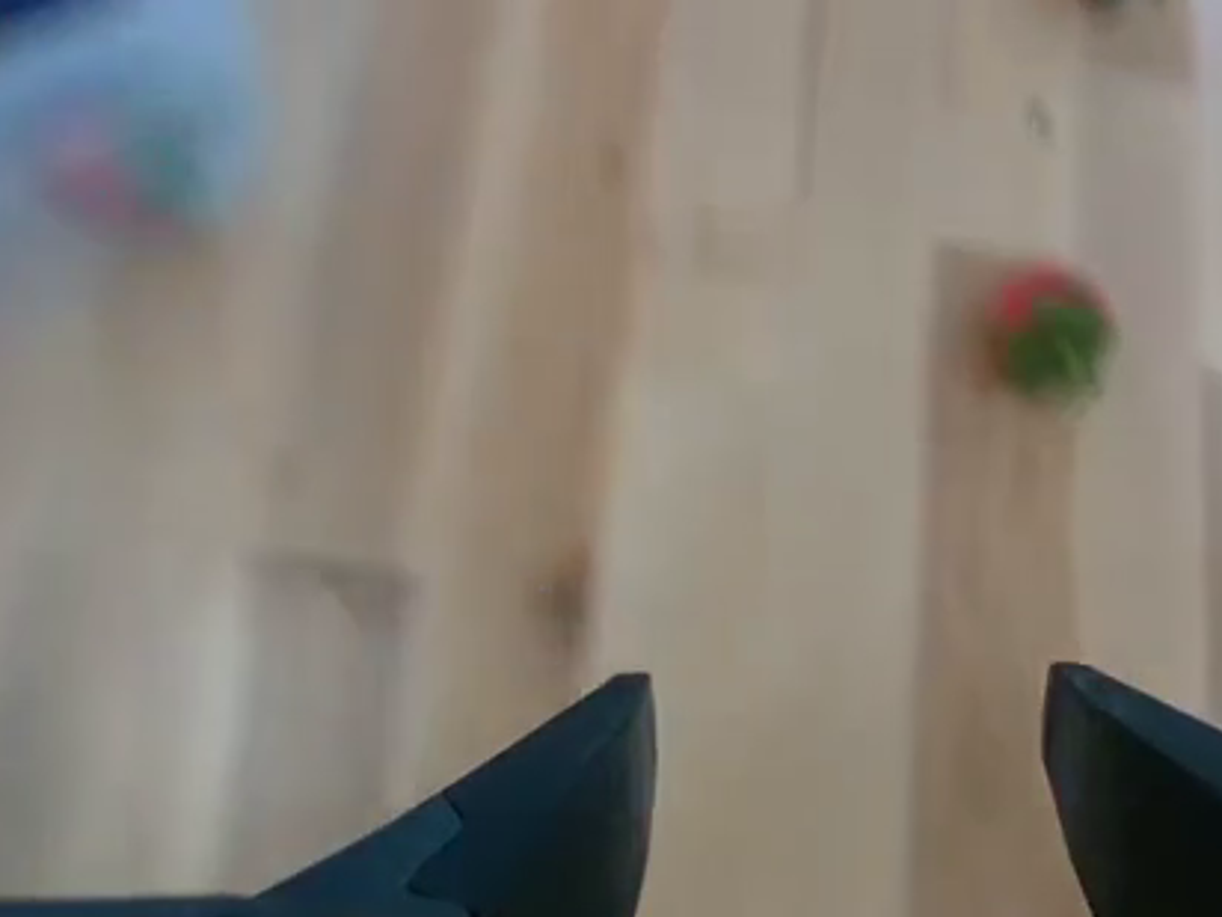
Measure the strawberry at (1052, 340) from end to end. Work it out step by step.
Physical size ≈ 3.6 cm
Edges: (1052, 265), (1052, 396)
Size in pixels = 396 - 265 = 131 px
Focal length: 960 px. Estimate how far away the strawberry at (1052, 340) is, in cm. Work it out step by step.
Distance = focal length × physical size / size in pixels = 960 × 3.6 / 131 = 26.4 cm
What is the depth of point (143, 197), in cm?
21.6
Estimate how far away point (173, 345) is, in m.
0.237
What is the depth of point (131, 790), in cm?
21.7
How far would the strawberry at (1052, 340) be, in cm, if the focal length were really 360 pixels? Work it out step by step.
Distance = focal length × physical size / size in pixels = 360 × 3.6 / 131 = 9.9 cm
